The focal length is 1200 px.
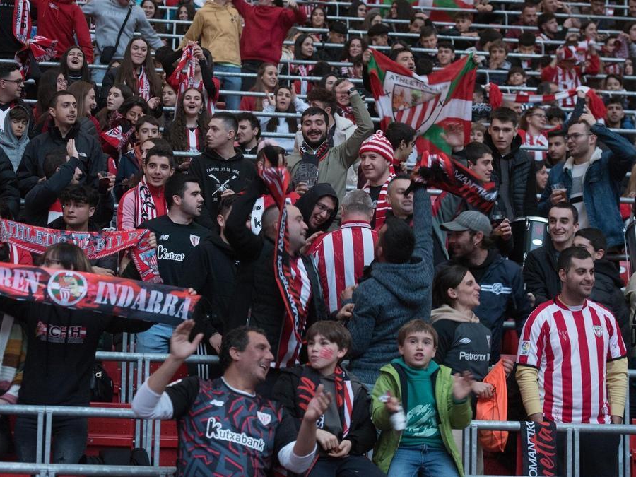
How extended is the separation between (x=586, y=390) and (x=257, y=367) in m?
2.36

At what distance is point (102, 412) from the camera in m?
6.48

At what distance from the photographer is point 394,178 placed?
29.1 feet

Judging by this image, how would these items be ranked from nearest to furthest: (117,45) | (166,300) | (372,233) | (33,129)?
(166,300) < (372,233) < (33,129) < (117,45)

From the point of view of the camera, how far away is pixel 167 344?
26.0 feet

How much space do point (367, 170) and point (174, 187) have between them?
1598 mm

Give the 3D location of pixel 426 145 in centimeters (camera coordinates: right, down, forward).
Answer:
(109, -93, 1207)

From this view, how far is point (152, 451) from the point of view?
22.9ft

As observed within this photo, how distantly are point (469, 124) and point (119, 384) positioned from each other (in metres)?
5.73

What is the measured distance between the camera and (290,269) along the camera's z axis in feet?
23.6

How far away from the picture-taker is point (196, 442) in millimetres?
6268

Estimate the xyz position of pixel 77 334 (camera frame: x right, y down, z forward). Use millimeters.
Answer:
(-1375, 549, 6815)

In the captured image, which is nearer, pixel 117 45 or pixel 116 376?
pixel 116 376

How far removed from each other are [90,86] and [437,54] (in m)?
6.26

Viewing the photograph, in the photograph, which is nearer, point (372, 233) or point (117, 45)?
point (372, 233)

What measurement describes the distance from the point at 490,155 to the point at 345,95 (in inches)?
129

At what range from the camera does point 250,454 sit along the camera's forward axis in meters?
6.31

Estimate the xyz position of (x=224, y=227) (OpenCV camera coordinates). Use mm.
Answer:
(-573, -65, 7329)

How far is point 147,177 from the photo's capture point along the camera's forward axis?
9454 mm

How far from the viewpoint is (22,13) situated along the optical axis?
1391cm

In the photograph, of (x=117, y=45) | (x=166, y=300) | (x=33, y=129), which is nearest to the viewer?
(x=166, y=300)

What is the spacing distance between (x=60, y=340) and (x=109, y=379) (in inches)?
34.9

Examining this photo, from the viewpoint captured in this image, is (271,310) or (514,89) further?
(514,89)
